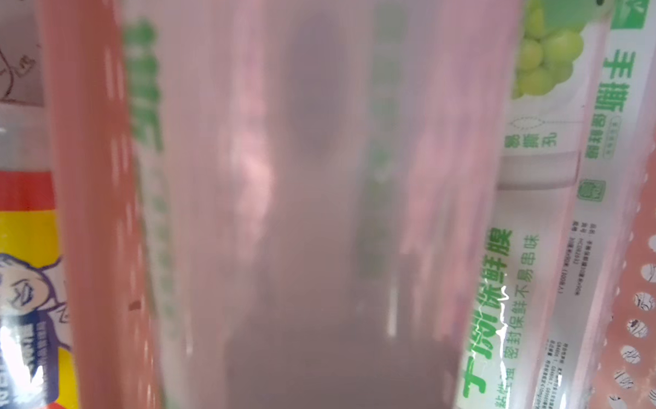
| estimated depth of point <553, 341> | 18 centimetres |
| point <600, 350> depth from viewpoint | 19 centimetres |
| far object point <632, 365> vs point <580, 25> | point <632, 365> |
